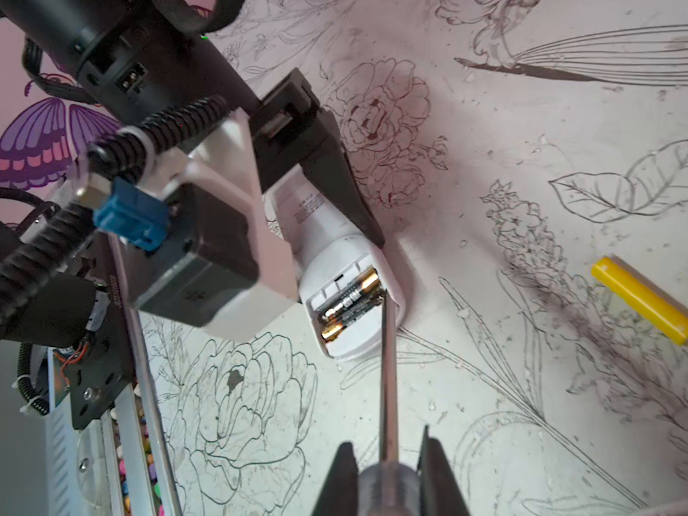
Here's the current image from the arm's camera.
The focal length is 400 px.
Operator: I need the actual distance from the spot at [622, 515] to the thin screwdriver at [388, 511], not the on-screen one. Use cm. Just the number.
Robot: 13.2
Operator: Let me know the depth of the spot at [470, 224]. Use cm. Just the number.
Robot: 21.9
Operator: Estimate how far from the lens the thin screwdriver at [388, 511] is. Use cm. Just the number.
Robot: 7.3
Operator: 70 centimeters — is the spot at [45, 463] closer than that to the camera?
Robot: yes
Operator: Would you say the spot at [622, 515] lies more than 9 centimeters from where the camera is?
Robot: yes
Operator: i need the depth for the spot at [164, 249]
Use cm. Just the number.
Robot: 12.6
